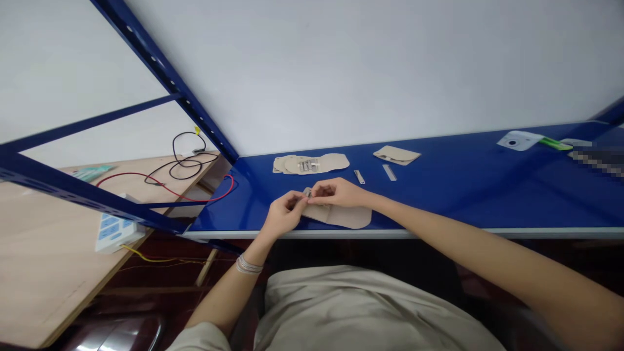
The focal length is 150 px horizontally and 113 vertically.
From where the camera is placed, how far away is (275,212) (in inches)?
11.23

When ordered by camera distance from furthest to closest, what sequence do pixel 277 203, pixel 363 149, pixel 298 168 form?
pixel 363 149, pixel 298 168, pixel 277 203

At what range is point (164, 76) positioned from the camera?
13.91 inches

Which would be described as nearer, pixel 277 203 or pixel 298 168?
pixel 277 203

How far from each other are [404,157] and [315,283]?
464mm

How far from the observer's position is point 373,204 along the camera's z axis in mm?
296

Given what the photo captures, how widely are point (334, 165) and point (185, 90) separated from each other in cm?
49.5

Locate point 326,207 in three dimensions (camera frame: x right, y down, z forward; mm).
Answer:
(31, 96, 345)

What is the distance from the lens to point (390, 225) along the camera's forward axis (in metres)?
0.32

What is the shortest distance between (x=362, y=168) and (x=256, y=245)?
1.175ft

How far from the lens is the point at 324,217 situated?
1.046 feet

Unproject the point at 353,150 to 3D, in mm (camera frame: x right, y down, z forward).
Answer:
(134, -109, 531)

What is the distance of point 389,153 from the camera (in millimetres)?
480

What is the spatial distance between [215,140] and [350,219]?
552 millimetres

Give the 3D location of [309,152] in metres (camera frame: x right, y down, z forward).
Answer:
(-0.011, -0.110, 0.565)

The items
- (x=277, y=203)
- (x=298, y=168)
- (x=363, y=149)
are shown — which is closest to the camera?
(x=277, y=203)

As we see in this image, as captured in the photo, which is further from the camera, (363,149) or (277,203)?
(363,149)

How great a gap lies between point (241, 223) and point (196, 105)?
56.6cm

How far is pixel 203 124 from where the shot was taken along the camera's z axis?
0.47 meters

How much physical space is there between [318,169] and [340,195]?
18.4 centimetres

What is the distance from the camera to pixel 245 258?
26.4cm

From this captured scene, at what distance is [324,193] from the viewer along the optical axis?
35.3 centimetres
